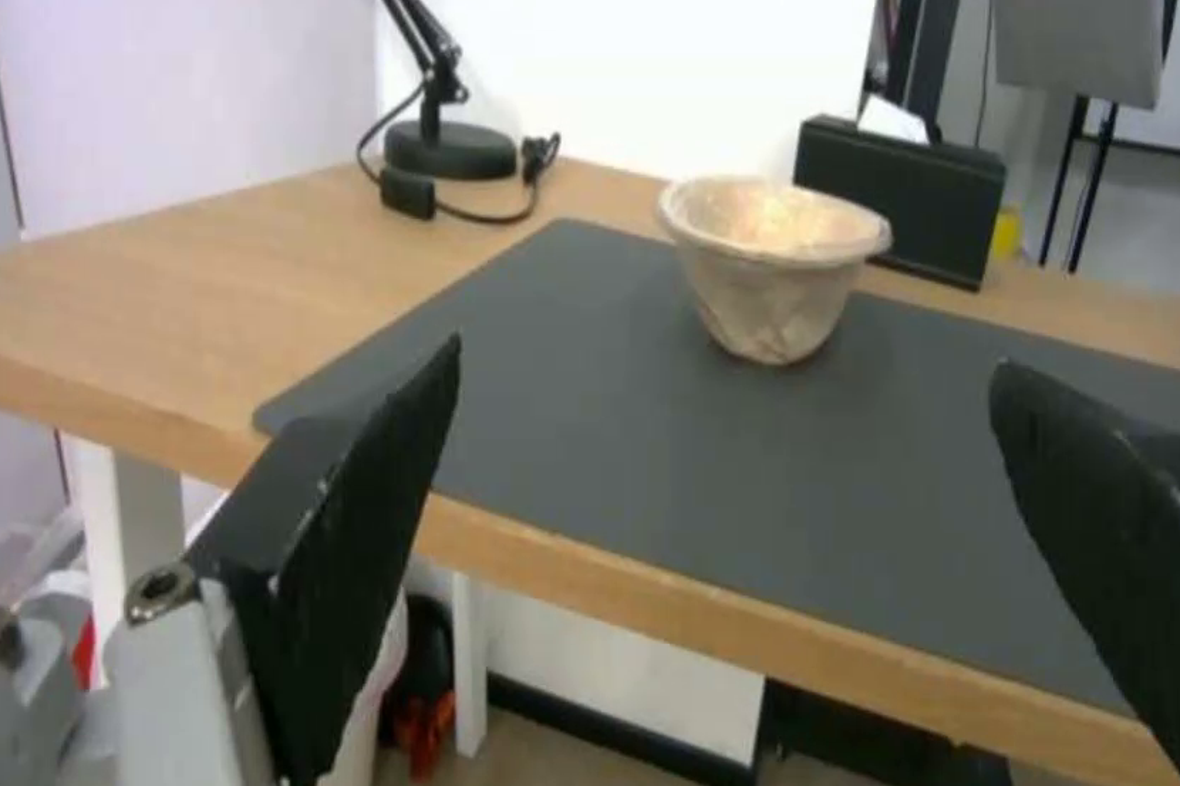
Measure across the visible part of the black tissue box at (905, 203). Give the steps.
Real size ≈ 19.5 cm
Edge pixels: (793, 177), (994, 224)
Size in the image = √((994 - 793)² + (224 - 177)²) = 206 px
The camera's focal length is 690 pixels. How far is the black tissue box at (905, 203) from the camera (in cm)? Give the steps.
Distance from the camera = focal length × real size / size in the image = 690 × 19.5 / 206 = 65.3 cm
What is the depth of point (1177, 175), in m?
2.458
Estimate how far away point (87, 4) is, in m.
0.769
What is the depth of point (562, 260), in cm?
56.3
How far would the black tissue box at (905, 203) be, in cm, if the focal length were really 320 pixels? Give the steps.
Distance from the camera = focal length × real size / size in the image = 320 × 19.5 / 206 = 30.3 cm
